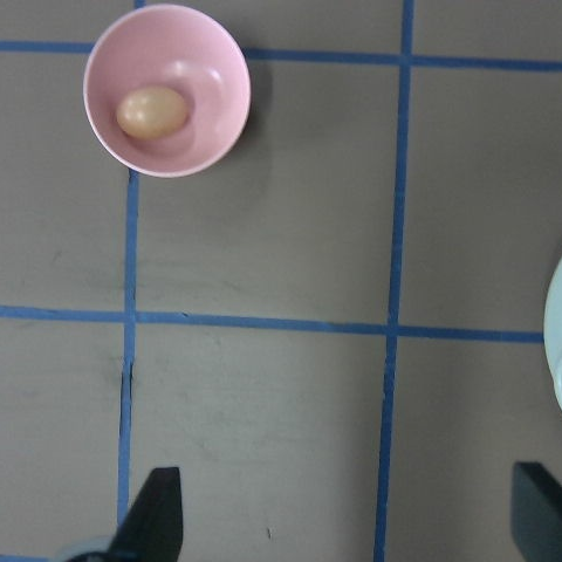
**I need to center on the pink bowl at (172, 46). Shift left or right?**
Left.

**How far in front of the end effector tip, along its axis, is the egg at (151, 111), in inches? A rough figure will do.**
Around 13 inches.

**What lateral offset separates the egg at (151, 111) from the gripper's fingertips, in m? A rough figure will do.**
Left: 0.14 meters.

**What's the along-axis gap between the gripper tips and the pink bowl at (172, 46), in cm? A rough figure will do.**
Around 33 centimeters.

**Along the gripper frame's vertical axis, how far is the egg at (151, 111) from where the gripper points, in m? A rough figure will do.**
Up: 0.17 meters.

